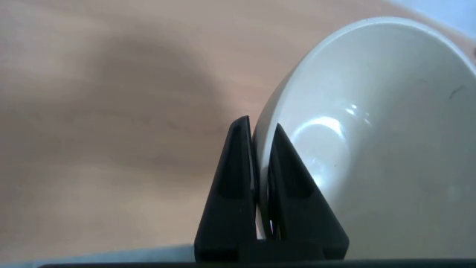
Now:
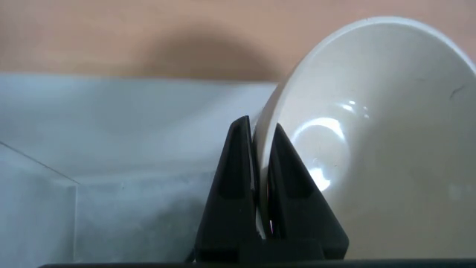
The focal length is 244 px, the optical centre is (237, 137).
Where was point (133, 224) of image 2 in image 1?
out of view
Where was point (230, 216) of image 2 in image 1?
on the gripper
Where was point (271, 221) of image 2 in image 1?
on the gripper
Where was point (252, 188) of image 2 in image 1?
on the gripper
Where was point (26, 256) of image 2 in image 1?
out of view
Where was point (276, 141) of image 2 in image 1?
on the gripper
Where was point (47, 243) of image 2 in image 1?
out of view
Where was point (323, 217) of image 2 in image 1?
on the gripper
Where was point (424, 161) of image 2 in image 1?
out of view
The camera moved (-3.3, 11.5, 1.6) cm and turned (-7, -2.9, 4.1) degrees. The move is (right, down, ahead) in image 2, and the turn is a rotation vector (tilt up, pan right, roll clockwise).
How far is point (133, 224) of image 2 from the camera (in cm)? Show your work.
In image 1: out of view, so can't triangulate
Estimated depth ≈ 80.0 cm
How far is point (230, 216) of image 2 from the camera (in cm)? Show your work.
In image 1: it moves with the camera, so can't triangulate
Estimated depth ≈ 6.8 cm
